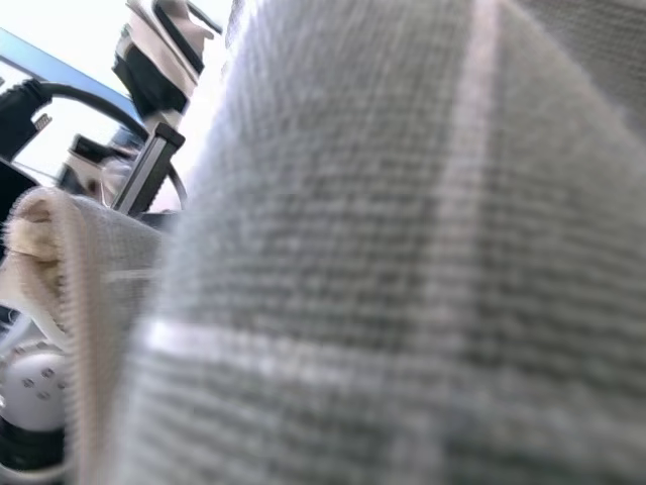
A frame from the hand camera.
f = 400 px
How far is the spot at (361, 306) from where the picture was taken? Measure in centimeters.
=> I'd say 5.3 centimeters.
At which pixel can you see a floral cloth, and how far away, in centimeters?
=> No floral cloth in view, so I can't say.
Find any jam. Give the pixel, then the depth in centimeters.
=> I don't see any jam in this image.
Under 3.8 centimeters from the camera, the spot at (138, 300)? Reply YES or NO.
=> NO
